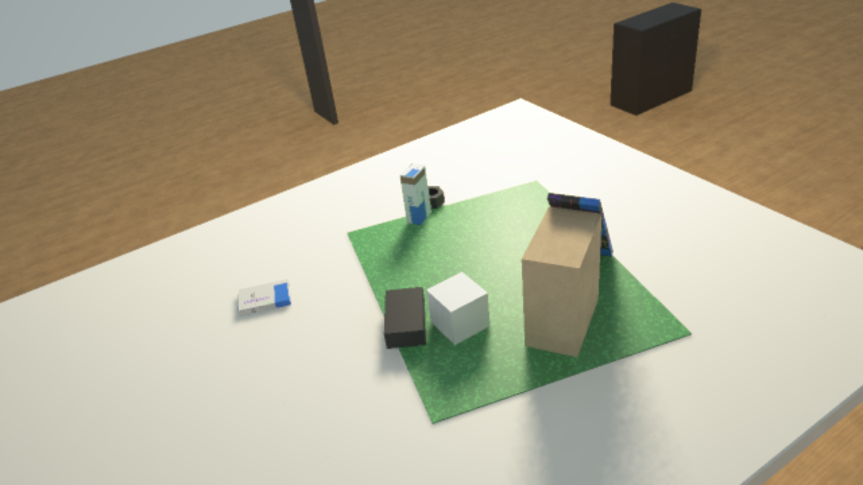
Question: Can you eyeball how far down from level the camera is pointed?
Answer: 35°

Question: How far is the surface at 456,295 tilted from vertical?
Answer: 90°

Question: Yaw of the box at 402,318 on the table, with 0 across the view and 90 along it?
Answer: 88°

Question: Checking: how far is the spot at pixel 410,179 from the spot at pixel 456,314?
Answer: 237 millimetres

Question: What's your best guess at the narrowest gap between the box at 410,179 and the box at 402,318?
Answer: 155 millimetres

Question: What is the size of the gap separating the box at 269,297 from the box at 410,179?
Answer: 178 millimetres

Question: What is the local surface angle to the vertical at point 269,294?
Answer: 90°

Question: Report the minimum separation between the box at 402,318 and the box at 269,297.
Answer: 116 millimetres

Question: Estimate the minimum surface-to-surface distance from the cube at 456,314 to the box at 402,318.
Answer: 6 millimetres

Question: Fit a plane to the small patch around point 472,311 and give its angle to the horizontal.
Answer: 90°

